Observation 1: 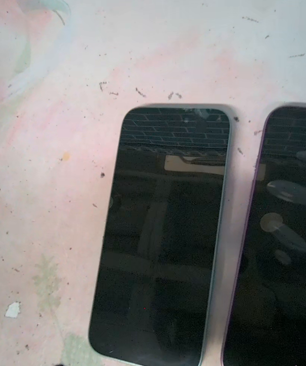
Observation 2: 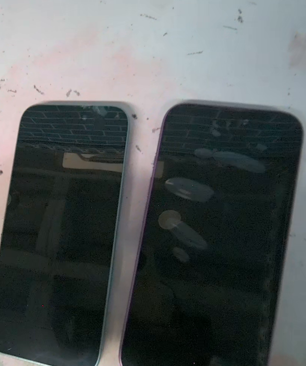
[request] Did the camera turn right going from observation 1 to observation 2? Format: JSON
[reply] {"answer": "yes"}
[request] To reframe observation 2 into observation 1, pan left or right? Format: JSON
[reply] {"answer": "left"}
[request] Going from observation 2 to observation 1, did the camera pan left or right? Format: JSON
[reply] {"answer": "left"}
